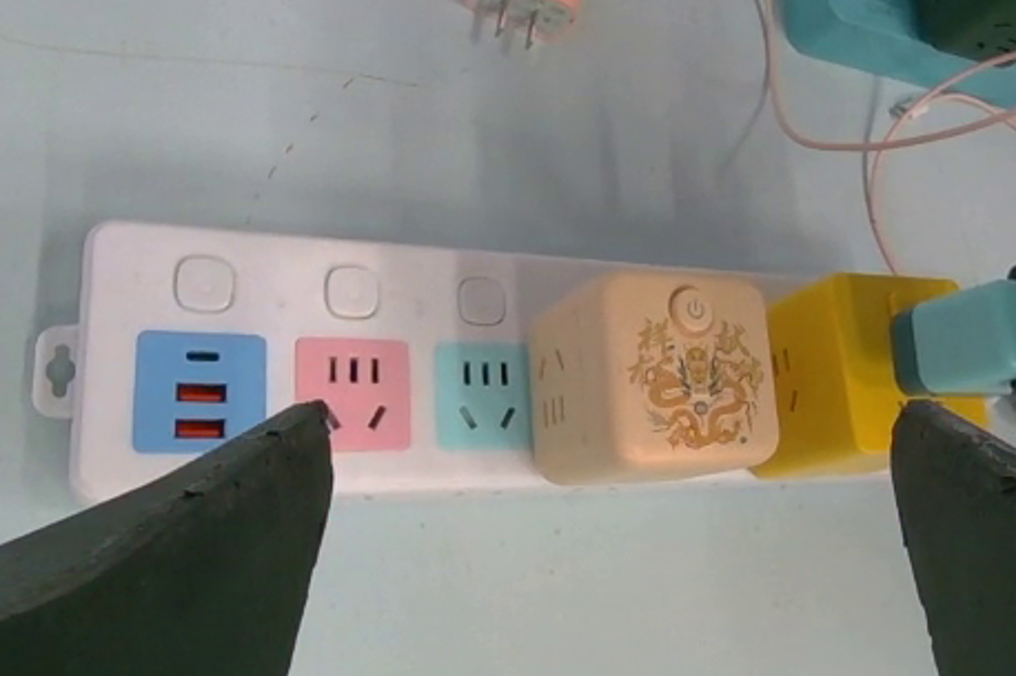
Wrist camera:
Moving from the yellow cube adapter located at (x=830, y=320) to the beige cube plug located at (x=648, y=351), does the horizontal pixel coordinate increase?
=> No.
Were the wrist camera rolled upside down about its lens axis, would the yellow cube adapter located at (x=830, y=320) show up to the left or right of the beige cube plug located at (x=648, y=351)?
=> Left.
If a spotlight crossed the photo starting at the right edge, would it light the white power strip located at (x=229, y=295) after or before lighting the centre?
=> After.
